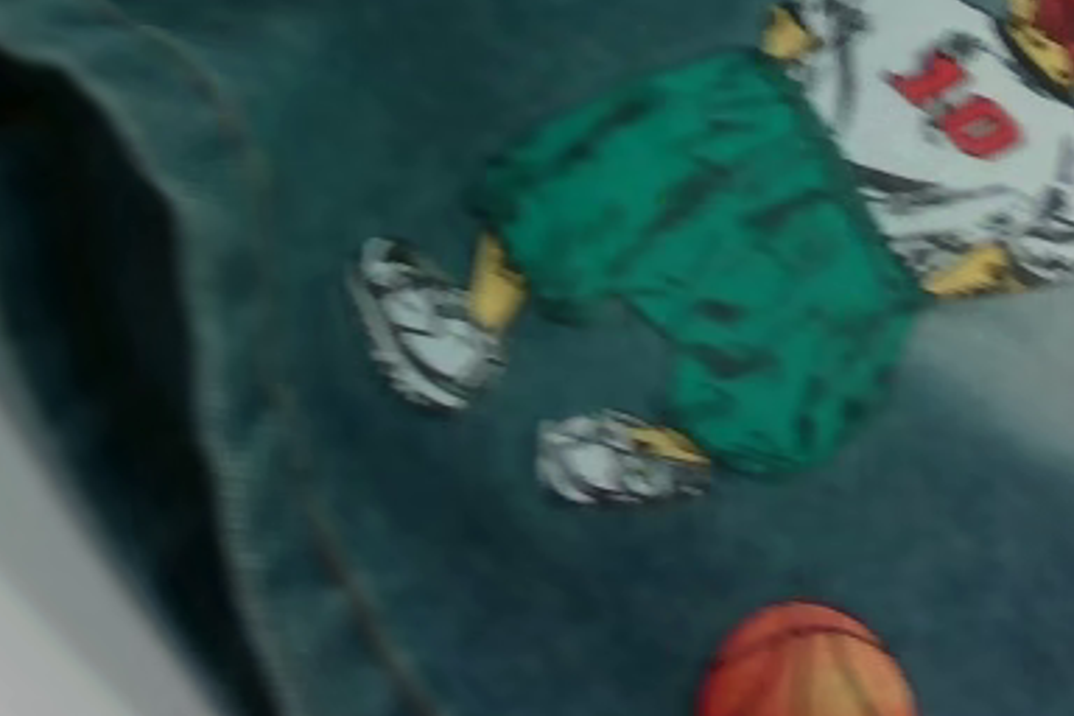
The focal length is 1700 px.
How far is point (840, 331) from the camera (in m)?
0.238
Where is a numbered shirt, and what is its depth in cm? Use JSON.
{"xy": [969, 158], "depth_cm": 26.3}
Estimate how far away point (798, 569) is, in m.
0.220
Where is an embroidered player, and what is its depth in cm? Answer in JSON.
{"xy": [776, 199], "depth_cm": 24.3}
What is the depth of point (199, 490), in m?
0.200
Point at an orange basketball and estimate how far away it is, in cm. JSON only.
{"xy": [806, 706], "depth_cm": 21.0}
